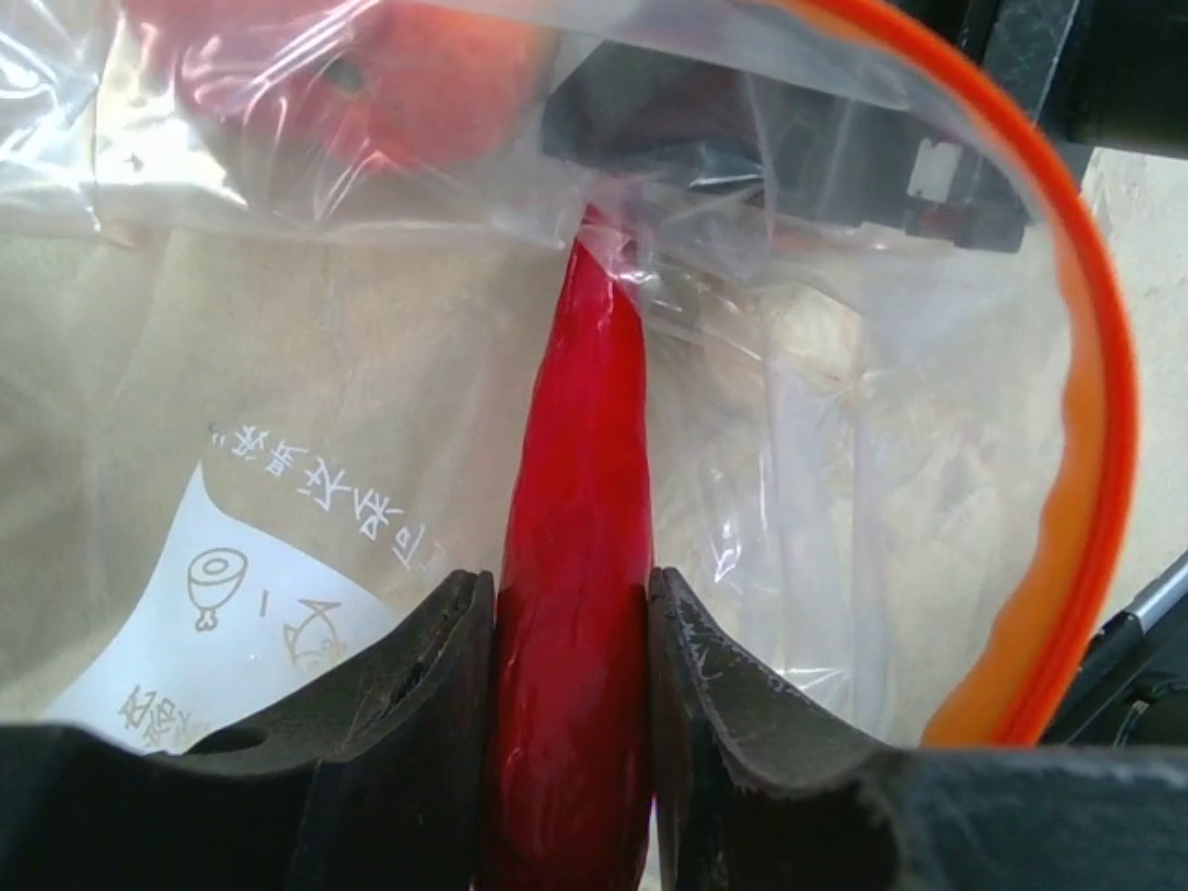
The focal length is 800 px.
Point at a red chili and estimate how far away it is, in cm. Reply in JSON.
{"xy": [565, 812], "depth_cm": 11.1}
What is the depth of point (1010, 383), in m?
0.280
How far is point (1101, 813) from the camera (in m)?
0.032
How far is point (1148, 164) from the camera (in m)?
0.306
